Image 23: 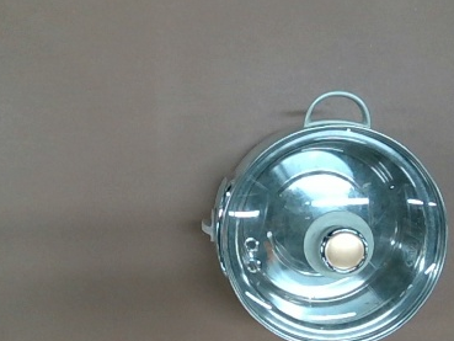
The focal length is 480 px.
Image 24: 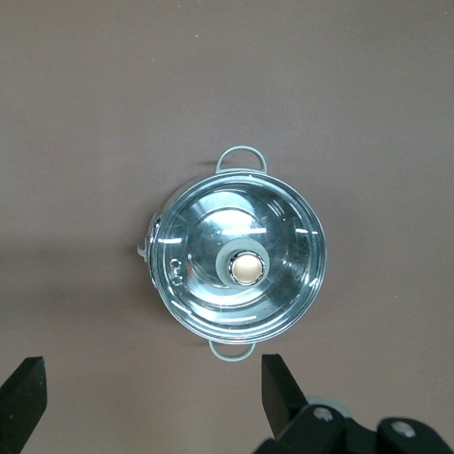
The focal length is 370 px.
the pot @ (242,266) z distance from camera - 448 mm
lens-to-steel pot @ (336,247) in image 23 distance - 449 mm
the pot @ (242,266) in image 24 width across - 241 mm
